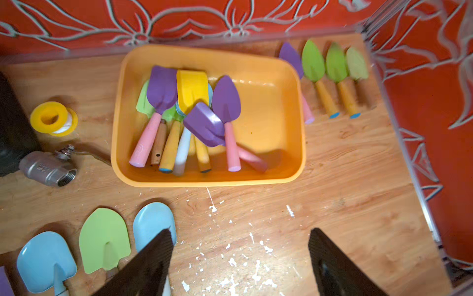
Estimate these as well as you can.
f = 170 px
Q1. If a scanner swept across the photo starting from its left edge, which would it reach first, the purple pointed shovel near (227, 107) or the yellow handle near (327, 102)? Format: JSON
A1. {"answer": "the purple pointed shovel"}

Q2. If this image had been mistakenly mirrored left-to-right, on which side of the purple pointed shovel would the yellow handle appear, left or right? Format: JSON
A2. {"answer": "left"}

